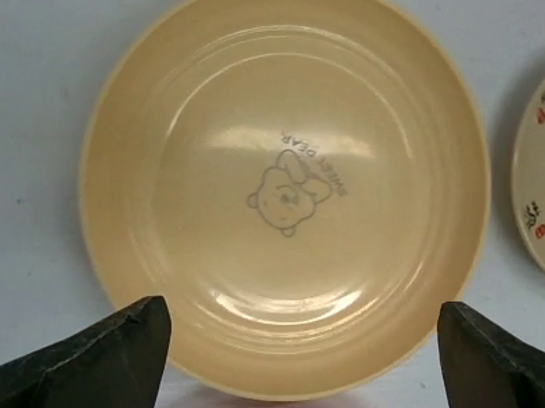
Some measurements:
Q: Can you tell me whether the surface at x=94, y=295 or the surface at x=518, y=65 is closer to the camera?
A: surface at x=94, y=295
Q: How far into the scene is the yellow plate near x=287, y=184, counting from the camera (metres)? Leave out the unit.
A: 0.277
Q: At what distance from the camera does the surface at x=457, y=291 appear (metres)? Leave out the unit.
A: 0.277
